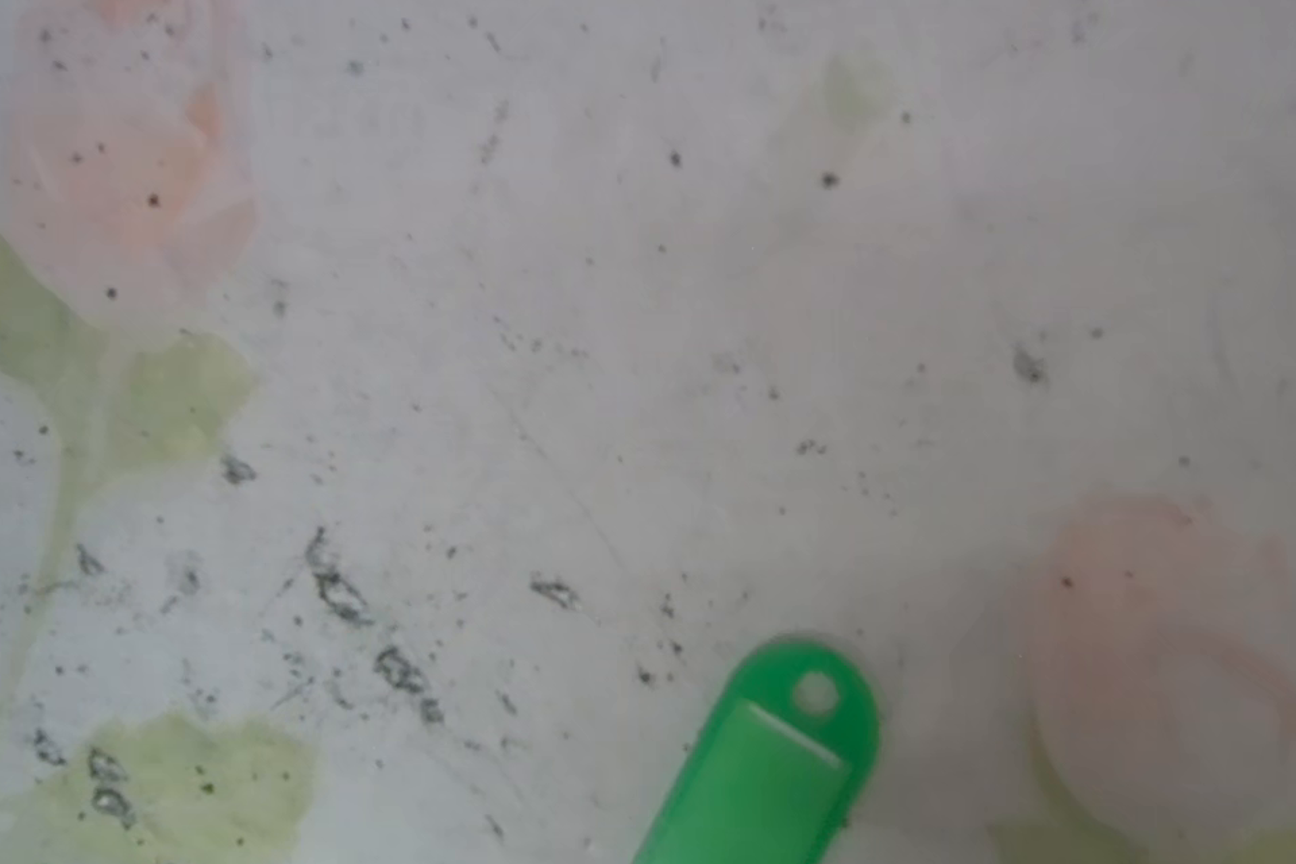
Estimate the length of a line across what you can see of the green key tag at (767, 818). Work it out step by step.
True size ≈ 2.2 cm
Edges: (680, 771), (825, 850)
Apparent size = √((825 − 680)² + (850 − 771)²) = 165 px
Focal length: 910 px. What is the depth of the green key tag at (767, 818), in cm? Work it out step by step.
Depth = focal length × true size / apparent size = 910 × 2.2 / 165 = 12.1 cm
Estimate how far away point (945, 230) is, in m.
0.115
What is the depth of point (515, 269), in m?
0.125
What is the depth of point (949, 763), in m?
0.122
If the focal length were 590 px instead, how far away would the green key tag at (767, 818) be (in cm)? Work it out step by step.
Depth = focal length × true size / apparent size = 590 × 2.2 / 165 = 7.9 cm
